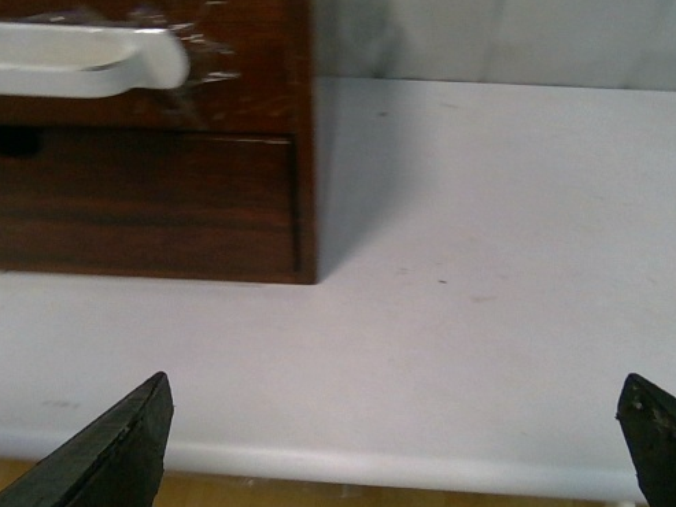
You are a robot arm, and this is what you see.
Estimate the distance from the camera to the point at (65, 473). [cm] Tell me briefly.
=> Roughly 7.2 cm.
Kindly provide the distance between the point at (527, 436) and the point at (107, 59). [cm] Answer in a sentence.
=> I'd say 29.2 cm.
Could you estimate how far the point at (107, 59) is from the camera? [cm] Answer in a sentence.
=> The point at (107, 59) sits about 26.7 cm away.
